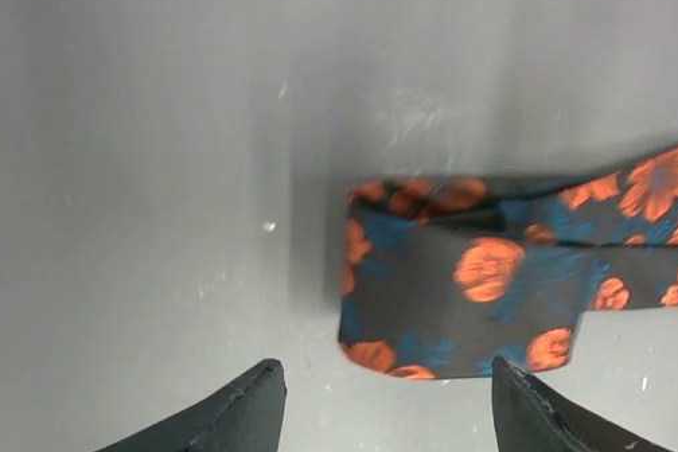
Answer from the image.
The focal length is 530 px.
To grab the fabric at (470, 269), do I steer left or right? right
Distance of the fabric at (470, 269) from the lens in cm? around 17.5 cm
